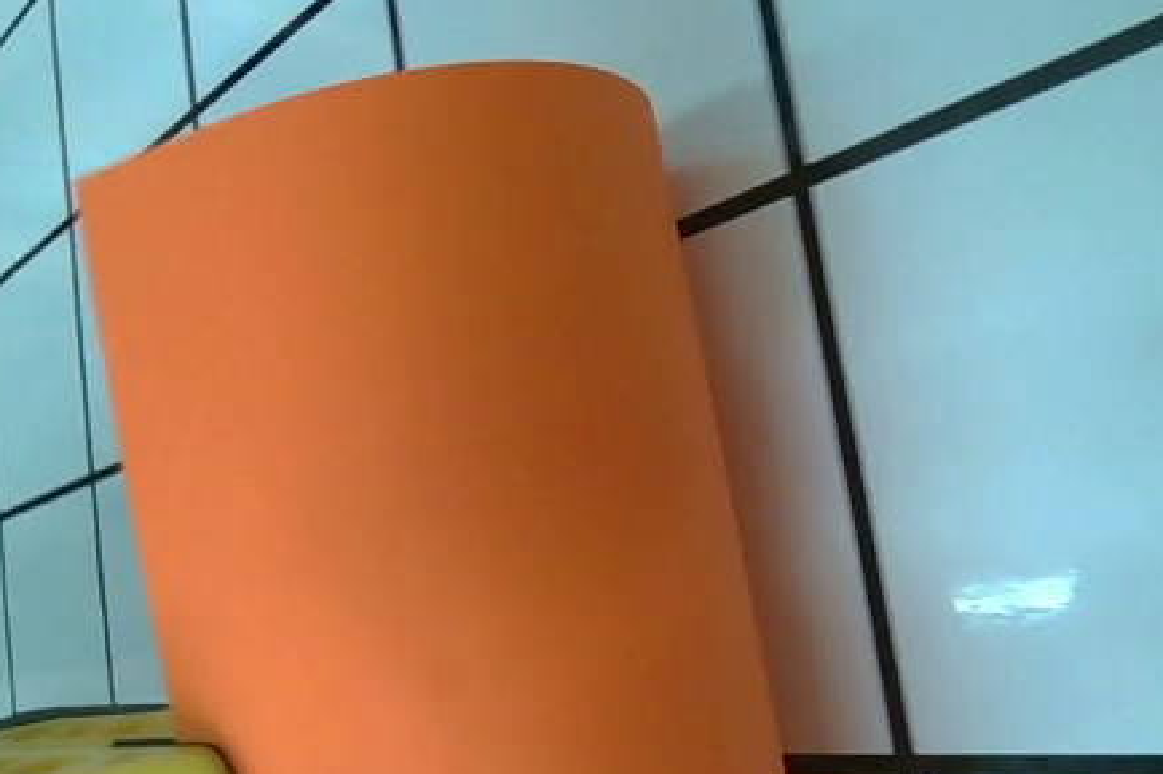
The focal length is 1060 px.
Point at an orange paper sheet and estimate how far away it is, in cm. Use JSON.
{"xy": [430, 496], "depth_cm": 14.9}
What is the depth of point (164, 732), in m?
0.178
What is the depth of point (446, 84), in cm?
15.2
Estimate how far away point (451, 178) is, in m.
0.151
